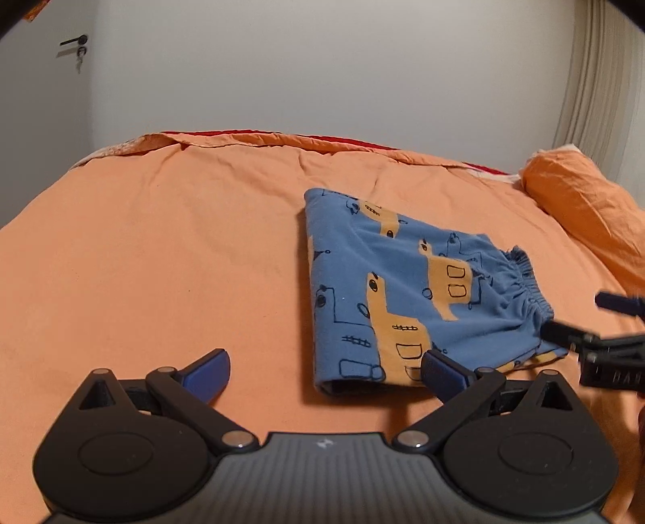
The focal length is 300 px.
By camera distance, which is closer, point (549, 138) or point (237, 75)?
point (237, 75)

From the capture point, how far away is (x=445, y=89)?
54.88 inches

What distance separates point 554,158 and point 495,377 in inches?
28.84

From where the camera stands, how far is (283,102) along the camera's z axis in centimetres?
128.2

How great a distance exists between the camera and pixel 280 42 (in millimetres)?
1079

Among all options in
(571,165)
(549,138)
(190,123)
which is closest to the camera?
(571,165)

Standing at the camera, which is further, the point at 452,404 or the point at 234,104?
the point at 234,104

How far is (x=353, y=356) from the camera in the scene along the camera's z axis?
14.2 cm

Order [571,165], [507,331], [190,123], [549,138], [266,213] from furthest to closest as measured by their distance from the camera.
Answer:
[549,138] > [190,123] > [571,165] > [266,213] > [507,331]

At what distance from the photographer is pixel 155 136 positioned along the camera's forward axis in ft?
1.456

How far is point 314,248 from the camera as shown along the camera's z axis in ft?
0.696

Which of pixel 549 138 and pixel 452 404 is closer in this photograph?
pixel 452 404

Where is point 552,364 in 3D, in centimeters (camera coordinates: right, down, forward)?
(19.2, 7.7, 19.4)

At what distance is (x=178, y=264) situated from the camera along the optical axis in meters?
0.223

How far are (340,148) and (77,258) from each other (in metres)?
0.497

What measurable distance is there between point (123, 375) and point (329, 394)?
0.119 metres

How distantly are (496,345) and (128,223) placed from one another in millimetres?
351

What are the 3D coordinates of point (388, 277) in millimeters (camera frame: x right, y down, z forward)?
(42, 2, 205)

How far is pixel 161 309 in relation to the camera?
0.183 m

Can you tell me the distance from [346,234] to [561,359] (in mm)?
223

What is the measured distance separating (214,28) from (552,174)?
4.744 feet

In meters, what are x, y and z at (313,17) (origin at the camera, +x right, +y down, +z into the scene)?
(-0.070, -1.221, 1.029)

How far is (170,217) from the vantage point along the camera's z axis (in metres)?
0.279
